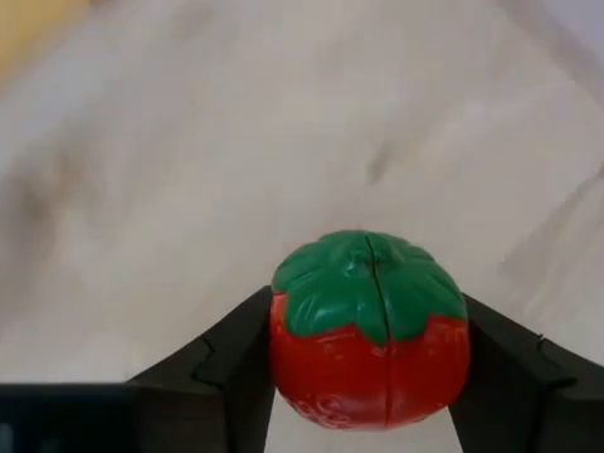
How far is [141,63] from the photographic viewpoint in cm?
12.6

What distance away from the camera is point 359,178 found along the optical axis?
12.7cm

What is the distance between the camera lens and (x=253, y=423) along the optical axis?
0.073 meters

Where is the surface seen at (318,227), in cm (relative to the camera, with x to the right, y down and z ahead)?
(0.5, 0.0, 12.3)

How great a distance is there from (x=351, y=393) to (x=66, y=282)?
93mm

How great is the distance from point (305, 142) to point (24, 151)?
85mm

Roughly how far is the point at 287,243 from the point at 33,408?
0.088 meters

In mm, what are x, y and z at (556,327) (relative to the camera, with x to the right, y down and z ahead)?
(83, 33, 130)

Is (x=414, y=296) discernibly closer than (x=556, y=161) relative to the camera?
Yes

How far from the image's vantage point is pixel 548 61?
13.7 cm

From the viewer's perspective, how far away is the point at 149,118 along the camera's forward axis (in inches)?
4.88

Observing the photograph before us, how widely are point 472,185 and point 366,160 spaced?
0.037 metres

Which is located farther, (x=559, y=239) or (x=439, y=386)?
(x=559, y=239)

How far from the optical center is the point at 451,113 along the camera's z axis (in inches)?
5.24

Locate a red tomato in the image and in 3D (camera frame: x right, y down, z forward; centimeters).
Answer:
[366,330], at (1.1, 1.8, 6.9)

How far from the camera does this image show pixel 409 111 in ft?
0.425

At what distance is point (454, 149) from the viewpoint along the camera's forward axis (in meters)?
0.134
